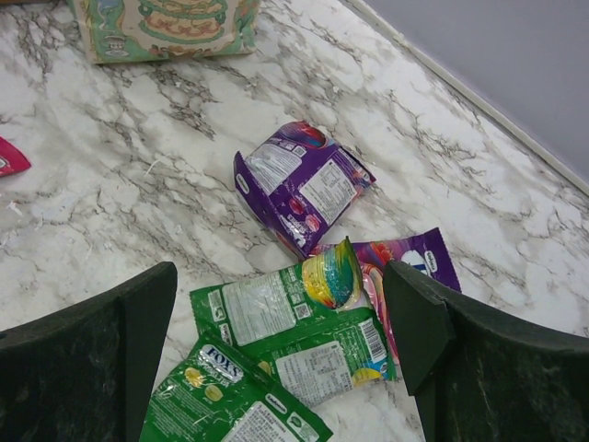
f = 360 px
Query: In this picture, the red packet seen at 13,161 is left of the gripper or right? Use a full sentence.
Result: In this image, the red packet seen at 13,161 sits on the gripper's left.
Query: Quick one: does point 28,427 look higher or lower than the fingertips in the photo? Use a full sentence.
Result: Point 28,427 is lower in the photo.
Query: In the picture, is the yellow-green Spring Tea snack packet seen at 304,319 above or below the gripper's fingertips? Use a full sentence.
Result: The yellow-green Spring Tea snack packet seen at 304,319 appears below the gripper's fingertips in the picture.
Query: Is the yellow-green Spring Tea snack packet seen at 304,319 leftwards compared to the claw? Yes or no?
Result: no
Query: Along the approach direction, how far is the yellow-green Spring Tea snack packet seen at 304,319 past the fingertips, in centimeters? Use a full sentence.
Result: The remaining forward travel before the fingers are even with the yellow-green Spring Tea snack packet seen at 304,319 is 5.7 centimeters.
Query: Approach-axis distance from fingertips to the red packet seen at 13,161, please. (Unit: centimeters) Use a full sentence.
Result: Depth-wise, along the approach, the red packet seen at 13,161 lies in front of the fingers by 20.2 centimeters.
